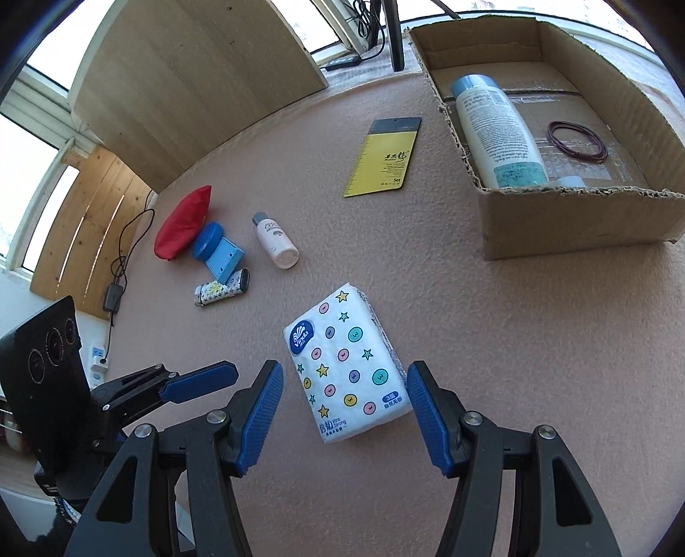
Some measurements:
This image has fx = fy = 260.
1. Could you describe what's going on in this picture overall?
A black gripper with padded fingers reaches over a pinkish-beige surface towards a white packet printed with stars and smiley faces. Around it lie several small items, including a red pouch, little bottles and a yellow flat item, with a cardboard box at the upper right. Bright windows and wooden panels are visible in the background.
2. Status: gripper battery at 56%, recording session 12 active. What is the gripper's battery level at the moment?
56%
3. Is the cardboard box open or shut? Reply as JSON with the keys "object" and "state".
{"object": "cardboard box", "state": "open"}
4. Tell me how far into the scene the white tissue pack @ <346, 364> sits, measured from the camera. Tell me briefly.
The distance between the lens and the white tissue pack @ <346, 364> is 12.6 cm.
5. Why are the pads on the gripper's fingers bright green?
The pads on the gripper's fingers are actually blue, not green.
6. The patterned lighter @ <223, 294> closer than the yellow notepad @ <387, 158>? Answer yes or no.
no
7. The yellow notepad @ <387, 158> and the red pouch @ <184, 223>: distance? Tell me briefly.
Taking depth into account, the yellow notepad @ <387, 158> and the red pouch @ <184, 223> are 24.7 cm apart.
